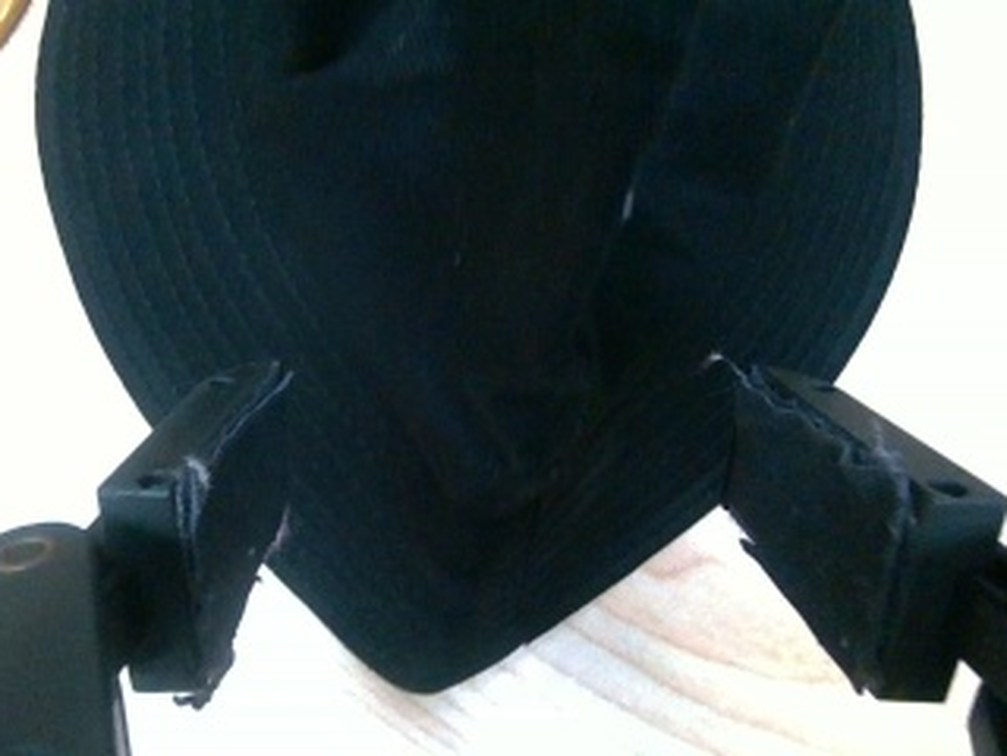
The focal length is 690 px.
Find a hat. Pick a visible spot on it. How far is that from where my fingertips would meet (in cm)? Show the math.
Where the fingertips would meet: at (493, 430), depth ~ 11.2 cm
Hat: at (479, 206), depth ~ 17.9 cm
Forward = object depth - fingertip depth = 17.9 - 11.2 = 6.7 cm
Right of the fingertips ~ 0.2 cm
Down from the fingertips ~ -5.4 cm
Straight-line distance = sqrt(forward**2 + right**2 + down**2) = sqrt(6.7**2 + 0.2**2 + (-5.4)**2) = 8.6 cm
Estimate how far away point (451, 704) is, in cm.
17.8
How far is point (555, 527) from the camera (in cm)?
17.5
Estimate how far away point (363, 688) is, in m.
0.176
